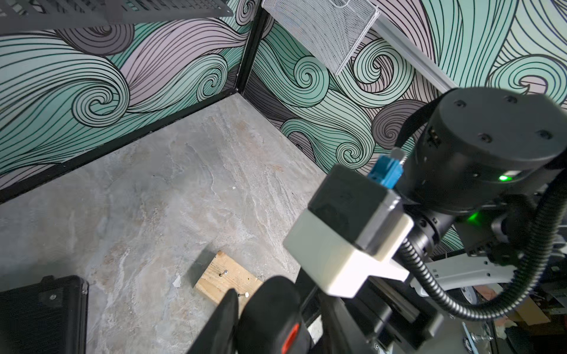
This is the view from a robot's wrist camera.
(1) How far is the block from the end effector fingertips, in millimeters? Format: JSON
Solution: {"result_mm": 348}
